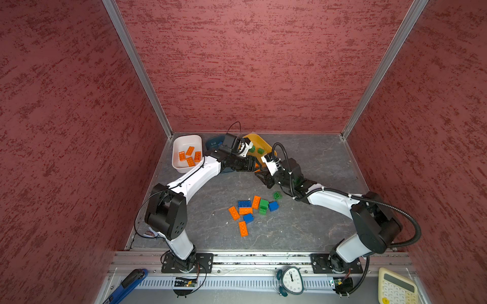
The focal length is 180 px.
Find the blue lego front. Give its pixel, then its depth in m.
(249, 218), 0.878 m
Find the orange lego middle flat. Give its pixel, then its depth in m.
(243, 210), 0.885 m
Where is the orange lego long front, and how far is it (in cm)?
(242, 227), 84.7 cm
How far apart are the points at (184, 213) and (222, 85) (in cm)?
72.5
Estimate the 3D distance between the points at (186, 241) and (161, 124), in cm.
81.9
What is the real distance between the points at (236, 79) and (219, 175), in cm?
52.9
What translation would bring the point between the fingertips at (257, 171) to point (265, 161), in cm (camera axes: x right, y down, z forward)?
3.2, -5.1, -9.5
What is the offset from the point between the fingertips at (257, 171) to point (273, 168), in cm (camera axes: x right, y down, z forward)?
6.4, -2.3, -9.1
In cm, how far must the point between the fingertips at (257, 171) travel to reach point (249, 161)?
12.3
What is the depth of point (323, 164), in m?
1.079
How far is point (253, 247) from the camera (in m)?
0.802
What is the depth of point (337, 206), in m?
0.544
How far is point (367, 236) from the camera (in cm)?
46.8
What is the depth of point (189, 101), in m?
1.085
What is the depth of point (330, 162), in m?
1.100
